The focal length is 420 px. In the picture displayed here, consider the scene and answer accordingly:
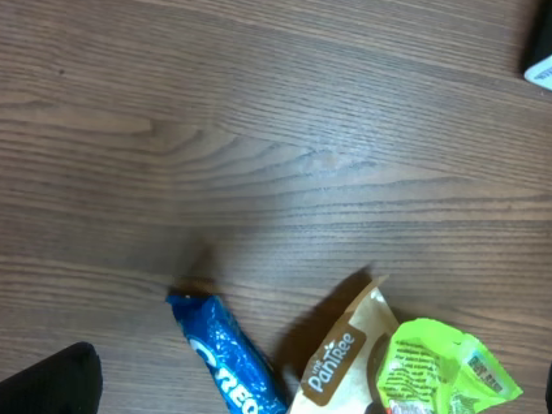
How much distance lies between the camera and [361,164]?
0.364 metres

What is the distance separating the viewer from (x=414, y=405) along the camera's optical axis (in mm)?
291

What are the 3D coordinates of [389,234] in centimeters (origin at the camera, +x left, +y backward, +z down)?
(-10.3, -37.2, 2.5)

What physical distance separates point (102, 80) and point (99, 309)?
18.4cm

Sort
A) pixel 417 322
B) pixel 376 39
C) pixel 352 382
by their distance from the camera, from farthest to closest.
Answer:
pixel 376 39, pixel 352 382, pixel 417 322

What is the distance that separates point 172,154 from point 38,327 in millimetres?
178

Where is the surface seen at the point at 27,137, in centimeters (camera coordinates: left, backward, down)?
(18.9, -34.5, -5.3)

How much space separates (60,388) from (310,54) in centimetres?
32.1

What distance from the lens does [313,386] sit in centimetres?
32.9

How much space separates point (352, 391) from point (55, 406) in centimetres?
28.7

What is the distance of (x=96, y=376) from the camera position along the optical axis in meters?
0.098

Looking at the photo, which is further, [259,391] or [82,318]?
[82,318]

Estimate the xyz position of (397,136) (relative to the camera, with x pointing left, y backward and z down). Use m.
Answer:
(-0.107, -0.364, -0.062)

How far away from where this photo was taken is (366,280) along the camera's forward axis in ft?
1.229

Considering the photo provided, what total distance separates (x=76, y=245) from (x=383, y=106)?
27.9 cm

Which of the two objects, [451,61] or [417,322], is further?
[451,61]

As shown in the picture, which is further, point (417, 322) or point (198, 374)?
point (198, 374)

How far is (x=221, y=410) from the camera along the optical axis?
376 millimetres

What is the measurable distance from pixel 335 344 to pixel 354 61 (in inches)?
9.34

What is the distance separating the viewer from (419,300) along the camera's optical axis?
380 mm

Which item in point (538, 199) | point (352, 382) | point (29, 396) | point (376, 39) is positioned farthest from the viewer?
point (538, 199)

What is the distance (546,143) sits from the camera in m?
0.374

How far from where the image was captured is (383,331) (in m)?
0.358
